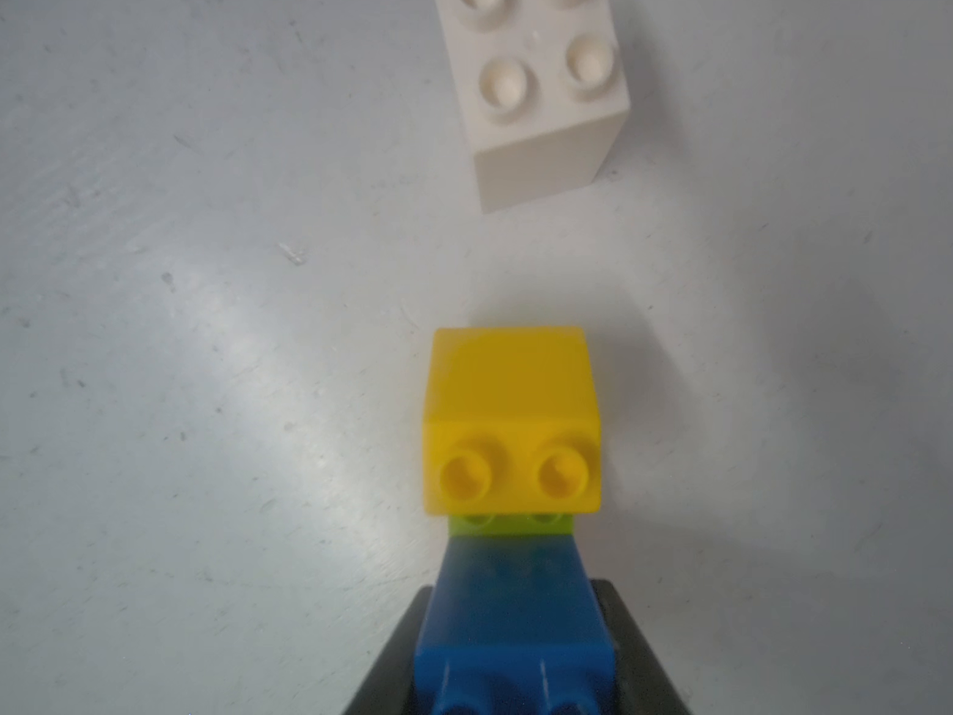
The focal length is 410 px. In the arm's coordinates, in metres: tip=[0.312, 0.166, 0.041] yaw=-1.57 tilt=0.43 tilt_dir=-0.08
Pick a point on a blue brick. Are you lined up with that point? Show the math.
Blue brick: pixel (513, 622)
Going straight down, the gripper lands at: (490, 594)
Gap right in the image ≈ 0.001 m
Gap up in the image ≈ 0.010 m (measured parallel to the ground, though from here the point appears below the landing spot)
Image right, in the arm's axes = (cos(yaw), sin(yaw)) = (cos(-1.57), sin(-1.57)) = (0.001, -1.000)
Image up, in the arm's axes = (-sin(yaw), cos(yaw)) = (1.000, 0.001)
Move = gap right × image right + gap up × image up = 0.001 × (0.001, -1.000) + 0.010 × (1.000, 0.001) = (0.010, -0.001) m
Target = tip + move = (0.312, 0.166) + (0.010, -0.001) = (0.322, 0.165) m
Length of the move = √(0.010² + (-0.001)²) = 0.010 m
Lined up (within 0.02 m)? 0.010 < 0.02, so yes
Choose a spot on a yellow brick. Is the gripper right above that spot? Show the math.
Yellow brick: pixel (510, 420)
Going straight down, the gripper lands at: (490, 594)
Gap right in the image ≈ 0.002 m
Gap up in the image ≈ 0.040 m
Image right, in the arm's axes = (cos(yaw), sin(yaw)) = (cos(-1.57), sin(-1.57)) = (0.001, -1.000)
Image up, in the arm's axes = (-sin(yaw), cos(yaw)) = (1.000, 0.001)
Move = gap right × image right + gap up × image up = 0.002 × (0.001, -1.000) + 0.040 × (1.000, 0.001) = (0.040, -0.002) m
Target = tip + move = (0.312, 0.166) + (0.040, -0.002) = (0.352, 0.164) m
Length of the move = √(0.040² + (-0.002)²) = 0.040 m
Lined up (within 0.02 m)? 0.040 ≥ 0.02, so no
